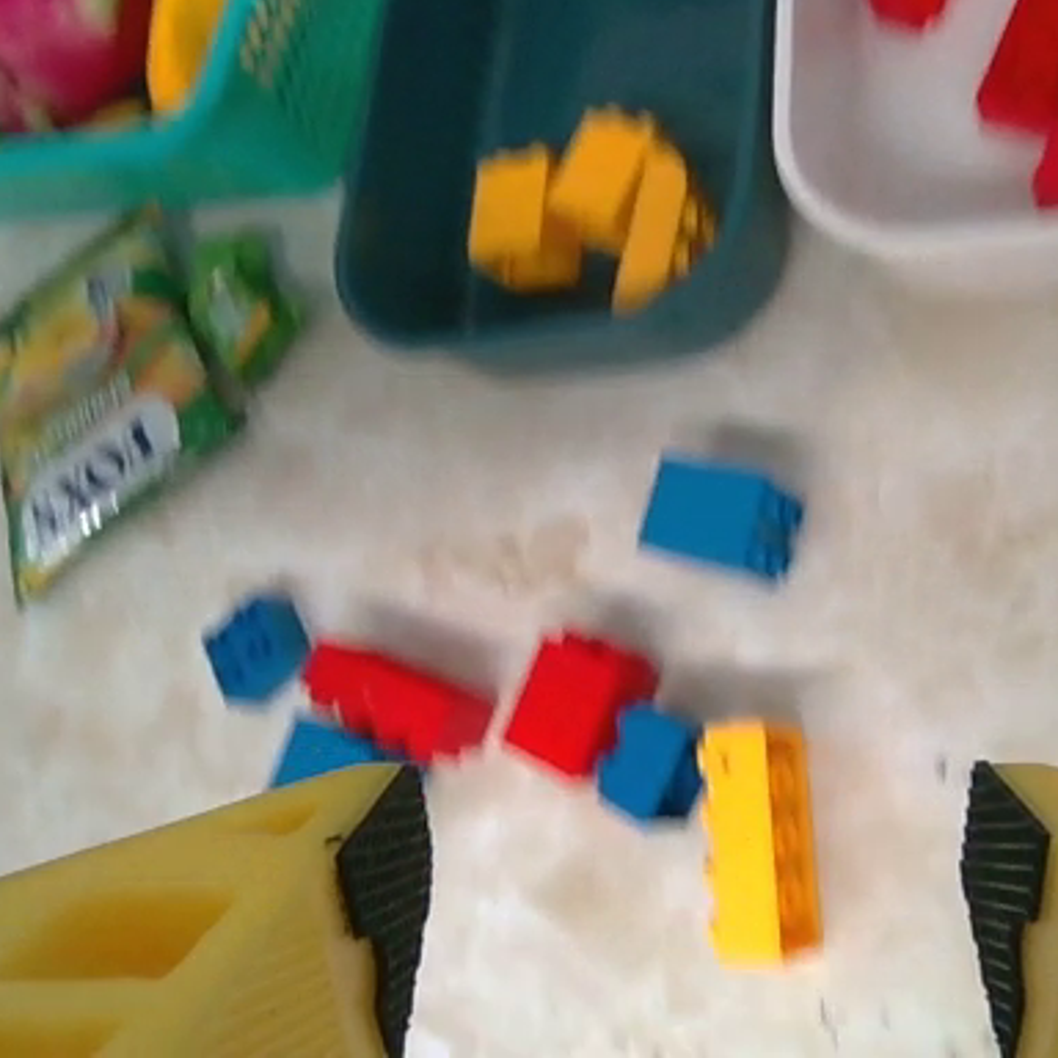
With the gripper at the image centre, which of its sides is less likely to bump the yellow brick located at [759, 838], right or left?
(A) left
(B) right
(A) left
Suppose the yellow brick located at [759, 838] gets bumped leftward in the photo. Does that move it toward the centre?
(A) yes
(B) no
(A) yes
